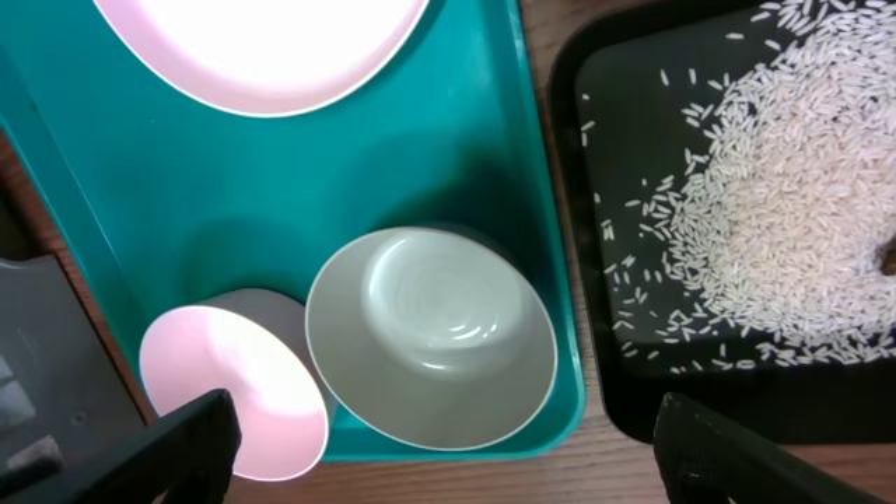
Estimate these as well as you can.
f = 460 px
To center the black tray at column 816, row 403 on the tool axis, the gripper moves 18.3 centimeters to the right and 9.0 centimeters down.
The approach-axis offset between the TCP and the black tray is 10.0 centimeters.
